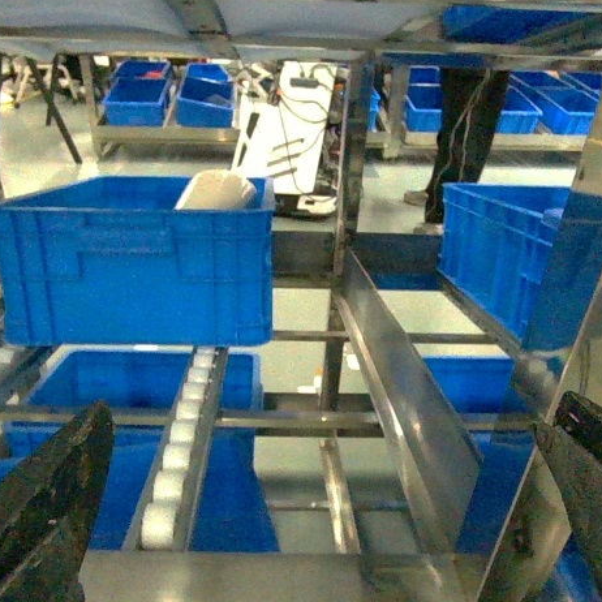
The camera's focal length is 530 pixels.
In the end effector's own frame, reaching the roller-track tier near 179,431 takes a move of 11 centimeters left, 28 centimeters down and 28 centimeters forward.
